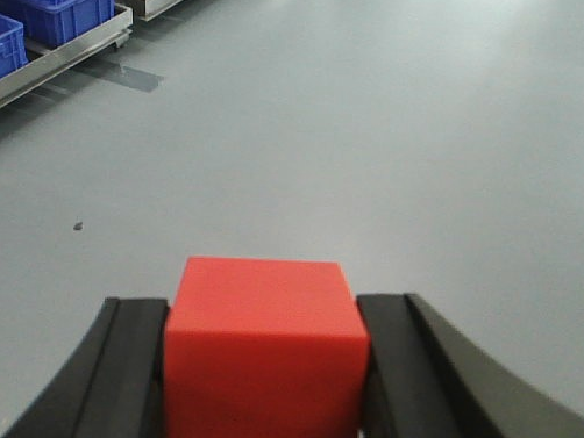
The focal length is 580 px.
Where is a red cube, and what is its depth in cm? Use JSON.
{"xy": [265, 342], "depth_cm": 9.6}
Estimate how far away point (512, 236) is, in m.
1.63
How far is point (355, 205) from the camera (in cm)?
164.4
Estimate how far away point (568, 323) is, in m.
1.42
